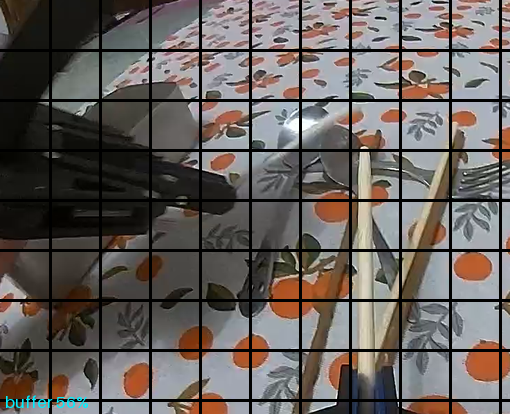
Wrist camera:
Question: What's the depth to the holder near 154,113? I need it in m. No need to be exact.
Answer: about 0.33 metres

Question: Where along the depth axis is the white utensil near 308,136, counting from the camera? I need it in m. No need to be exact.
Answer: about 0.28 metres

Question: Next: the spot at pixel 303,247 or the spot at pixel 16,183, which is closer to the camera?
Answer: the spot at pixel 16,183

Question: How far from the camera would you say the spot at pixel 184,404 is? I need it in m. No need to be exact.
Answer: about 0.20 metres

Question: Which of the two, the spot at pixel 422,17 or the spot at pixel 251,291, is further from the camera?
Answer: the spot at pixel 422,17

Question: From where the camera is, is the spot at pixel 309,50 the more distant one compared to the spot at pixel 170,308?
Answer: yep

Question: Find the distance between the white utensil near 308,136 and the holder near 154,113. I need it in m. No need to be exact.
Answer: about 0.13 metres

